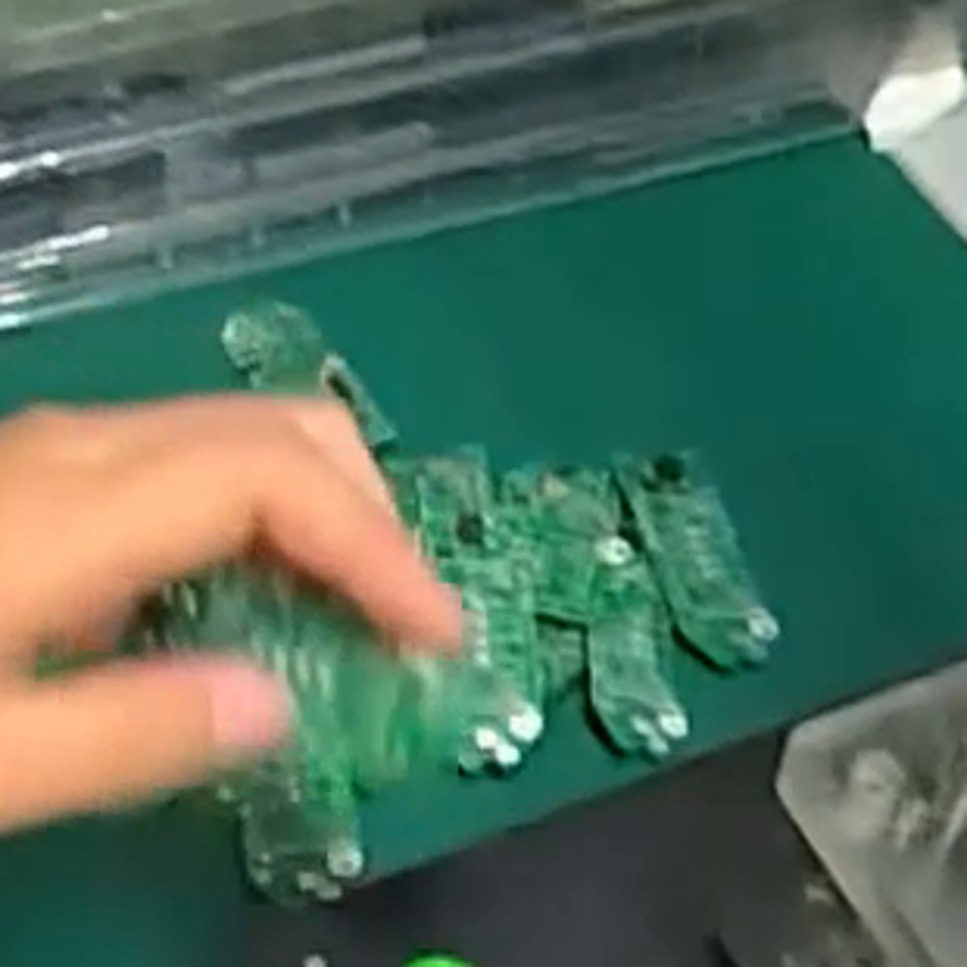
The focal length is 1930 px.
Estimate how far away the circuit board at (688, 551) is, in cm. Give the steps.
Edge pixels: (650, 457), (744, 669)
Physical size ~ 5.3 cm
Apparent size = sqrt((744 - 650)**2 + (669 - 457)**2) = 232 px
Distance = focal length * physical size / apparent size = 1930 * 5.3 / 232 = 44.1 cm
